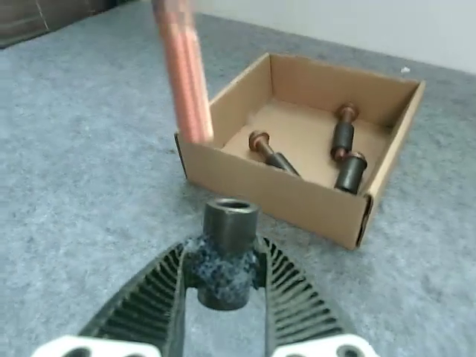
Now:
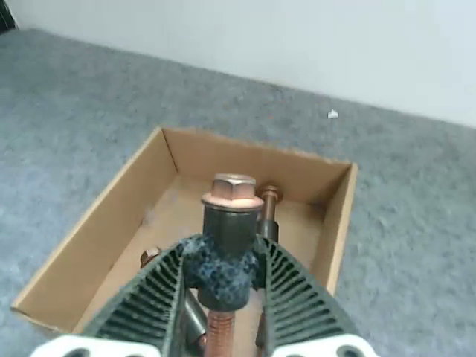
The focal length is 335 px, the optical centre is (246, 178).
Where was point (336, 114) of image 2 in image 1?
[408, 70]
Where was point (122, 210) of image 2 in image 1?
[237, 104]
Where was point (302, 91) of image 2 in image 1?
[379, 53]
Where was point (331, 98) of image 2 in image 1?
[404, 59]
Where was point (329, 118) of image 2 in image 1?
[402, 72]
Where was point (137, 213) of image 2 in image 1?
[245, 113]
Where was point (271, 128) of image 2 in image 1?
hidden
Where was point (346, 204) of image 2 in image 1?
[414, 103]
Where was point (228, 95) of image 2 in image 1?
[314, 52]
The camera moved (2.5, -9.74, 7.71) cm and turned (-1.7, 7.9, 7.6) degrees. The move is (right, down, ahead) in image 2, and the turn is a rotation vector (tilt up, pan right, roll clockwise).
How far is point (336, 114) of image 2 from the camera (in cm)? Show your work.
Same point in image 1: (408, 70)
Lens distortion: small
Corrected for the turn = (408, 70) rotated by (1.7, -7.9, -7.6) degrees = (340, 48)
Disparity in y = 48 - 114 = -66 px
Pixels from centre = 48 - 178 = -130 px
Depth = (focal length × move down - pixels from centre × move ahead) / disparity = (335 × (-9.74) - (-130) × 7.71) / (-66) = (-3262.9 - (-1002.3)) / (-66) = -2260.6 / (-66) = 34.3 cm
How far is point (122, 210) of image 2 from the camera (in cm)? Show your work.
Same point in image 1: (237, 104)
Lens distortion: small
Corrected for the turn = (237, 104) rotated by (1.7, -7.9, -7.6) degrees = (180, 97)
Disparity in y = 97 - 210 = -113 px
Pixels from centre = 97 - 178 = -81 px
Depth = (focal length × move down - pixels from centre × move ahead) / disparity = (335 × (-9.74) - (-81) × 7.71) / (-113) = (-3262.9 - (-624.51)) / (-113) = -2638.39 / (-113) = 23.3 cm
